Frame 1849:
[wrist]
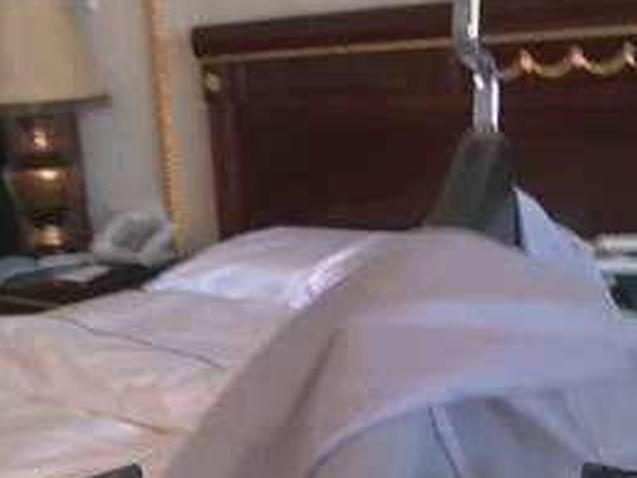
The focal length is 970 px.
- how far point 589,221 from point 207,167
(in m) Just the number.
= 1.12
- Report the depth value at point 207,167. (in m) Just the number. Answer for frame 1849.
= 2.71
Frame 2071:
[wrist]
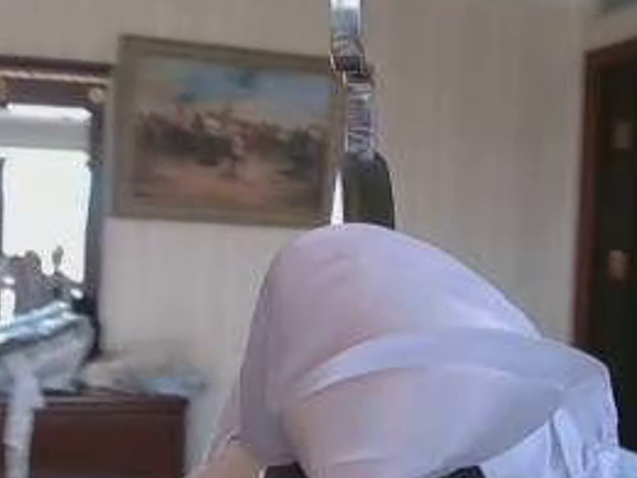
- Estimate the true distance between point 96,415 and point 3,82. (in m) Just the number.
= 1.13
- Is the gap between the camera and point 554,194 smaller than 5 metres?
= Yes.
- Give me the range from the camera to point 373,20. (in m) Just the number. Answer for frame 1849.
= 2.25
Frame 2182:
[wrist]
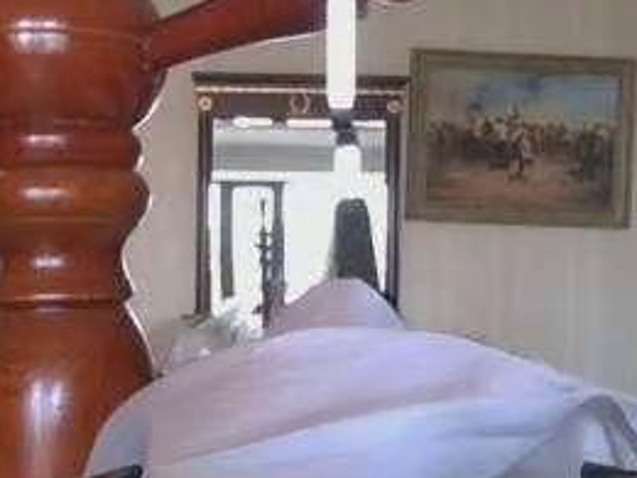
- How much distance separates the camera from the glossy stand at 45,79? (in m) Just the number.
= 0.35
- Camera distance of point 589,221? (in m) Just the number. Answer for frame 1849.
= 2.04
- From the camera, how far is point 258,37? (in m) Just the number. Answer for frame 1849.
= 2.44
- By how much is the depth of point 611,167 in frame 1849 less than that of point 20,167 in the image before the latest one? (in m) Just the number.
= 1.13
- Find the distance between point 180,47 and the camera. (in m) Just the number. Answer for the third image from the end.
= 2.69
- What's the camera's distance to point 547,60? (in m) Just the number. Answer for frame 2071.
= 3.78
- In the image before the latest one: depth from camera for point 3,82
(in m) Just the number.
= 3.11
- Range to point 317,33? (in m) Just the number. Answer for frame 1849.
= 2.35
